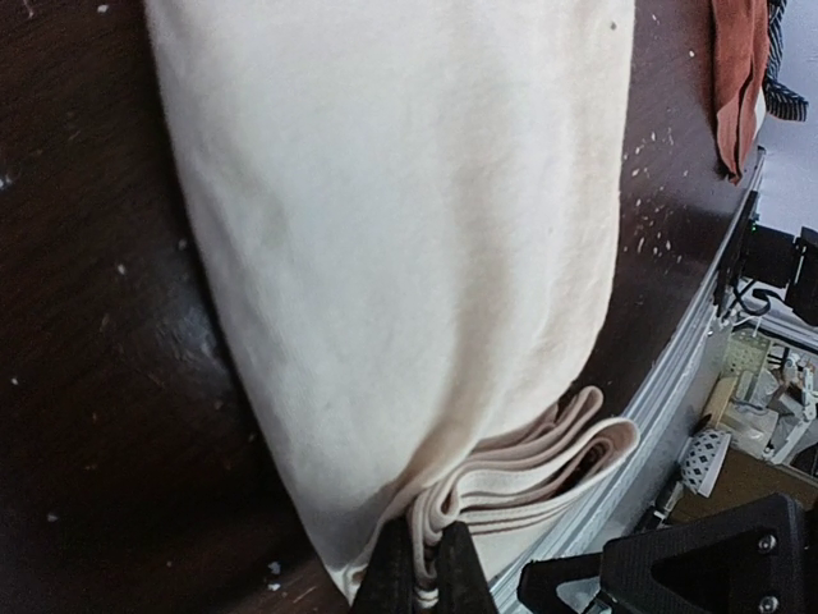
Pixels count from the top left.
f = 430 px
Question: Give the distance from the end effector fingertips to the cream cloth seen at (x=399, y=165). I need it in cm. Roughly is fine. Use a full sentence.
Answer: The cream cloth seen at (x=399, y=165) sits 8 cm from the gripper's fingertips.

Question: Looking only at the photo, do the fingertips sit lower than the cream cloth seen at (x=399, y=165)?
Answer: Yes.

